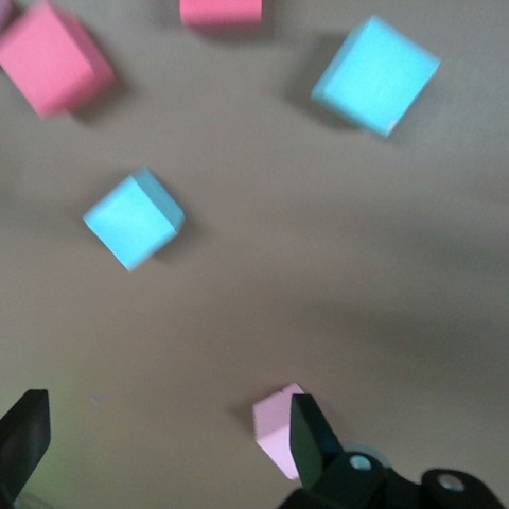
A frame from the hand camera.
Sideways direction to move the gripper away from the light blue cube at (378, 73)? left
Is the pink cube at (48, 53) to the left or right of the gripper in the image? left
